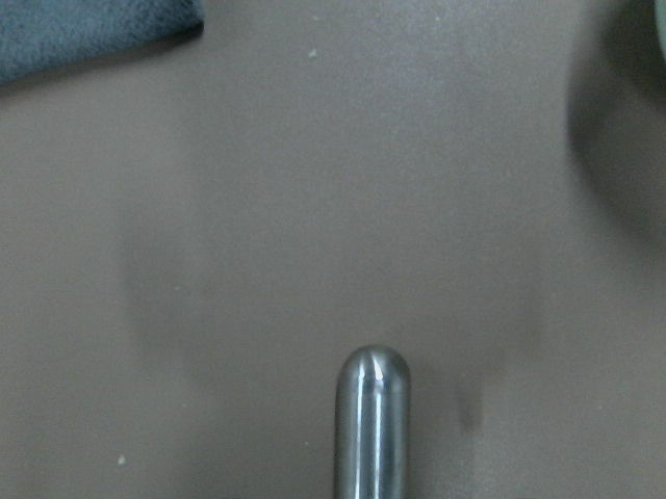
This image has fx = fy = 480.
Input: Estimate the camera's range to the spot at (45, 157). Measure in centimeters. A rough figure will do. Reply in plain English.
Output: Along the camera's viewing axis, the spot at (45, 157) is 19 centimeters out.
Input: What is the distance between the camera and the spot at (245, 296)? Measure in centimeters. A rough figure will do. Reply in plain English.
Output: The z-distance from the camera to the spot at (245, 296) is 18 centimeters.
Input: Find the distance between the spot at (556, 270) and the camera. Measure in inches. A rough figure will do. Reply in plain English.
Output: The distance between the lens and the spot at (556, 270) is 7 inches.
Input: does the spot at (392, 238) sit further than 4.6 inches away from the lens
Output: yes
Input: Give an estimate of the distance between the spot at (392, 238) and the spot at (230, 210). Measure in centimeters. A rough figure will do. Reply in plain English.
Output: Straight-line distance, the spot at (392, 238) to the spot at (230, 210): 6 centimeters.
